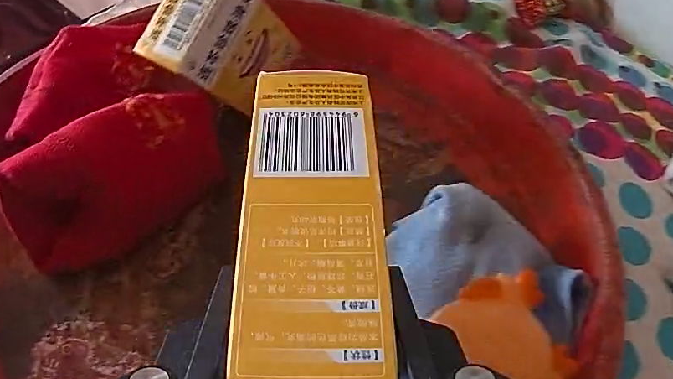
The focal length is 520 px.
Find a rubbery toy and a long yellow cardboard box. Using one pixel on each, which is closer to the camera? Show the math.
Rubbery toy: pixel (513, 329), depth ~ 14.2 cm
Long yellow cardboard box: pixel (312, 236), depth ~ 9.6 cm
Compare the depths: 9.6 < 14.2
Answer: long yellow cardboard box
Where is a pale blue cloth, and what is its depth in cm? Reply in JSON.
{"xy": [471, 245], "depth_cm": 18.1}
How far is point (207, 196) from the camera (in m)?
0.24
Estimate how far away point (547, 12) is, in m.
0.35
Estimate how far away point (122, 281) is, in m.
0.21
